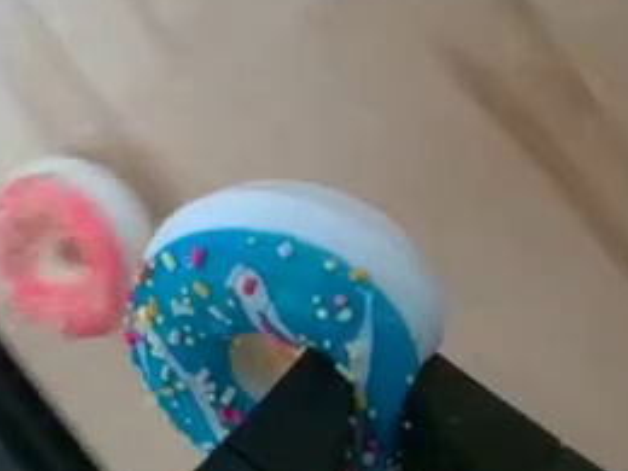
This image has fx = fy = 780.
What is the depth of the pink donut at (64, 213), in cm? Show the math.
Physical size ≈ 4.4 cm
Opposite edges: (41, 321), (81, 159)
Apparent size = √((81 - 41)² + (321 - 159)²) = 167 px
Depth = focal length · physical size / apparent size = 780 · 4.4 / 167 = 20.6 cm
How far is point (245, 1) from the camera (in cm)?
16.6
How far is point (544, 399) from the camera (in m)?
0.168
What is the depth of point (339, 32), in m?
0.159
